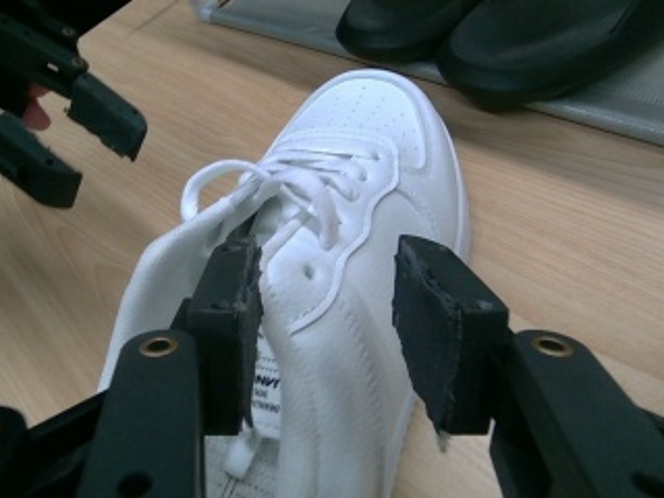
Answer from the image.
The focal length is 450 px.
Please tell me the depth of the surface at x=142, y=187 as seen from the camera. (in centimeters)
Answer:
About 31.3 cm
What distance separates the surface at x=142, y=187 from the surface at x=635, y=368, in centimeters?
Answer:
About 29.8 cm
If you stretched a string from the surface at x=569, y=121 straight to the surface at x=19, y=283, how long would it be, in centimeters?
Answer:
About 35.6 cm
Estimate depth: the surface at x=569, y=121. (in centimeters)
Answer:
About 26.6 cm
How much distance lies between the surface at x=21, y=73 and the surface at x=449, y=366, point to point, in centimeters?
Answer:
About 23.0 cm
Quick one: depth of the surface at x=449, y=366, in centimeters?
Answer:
About 7.7 cm
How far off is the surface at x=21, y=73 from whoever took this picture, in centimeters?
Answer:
About 19.9 cm
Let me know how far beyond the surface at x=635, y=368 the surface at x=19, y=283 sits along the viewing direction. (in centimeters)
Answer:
About 9.7 cm
